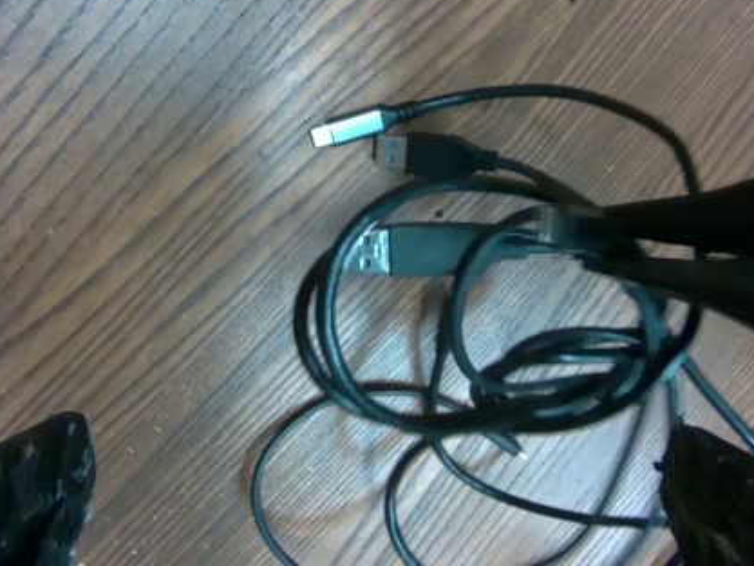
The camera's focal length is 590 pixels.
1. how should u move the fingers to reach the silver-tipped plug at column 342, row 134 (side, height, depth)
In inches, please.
0.7 inches left / 0.3 inches up / 6.2 inches forward
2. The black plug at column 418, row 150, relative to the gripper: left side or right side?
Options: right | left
right
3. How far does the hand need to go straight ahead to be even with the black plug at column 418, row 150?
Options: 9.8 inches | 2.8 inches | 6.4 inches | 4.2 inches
6.4 inches
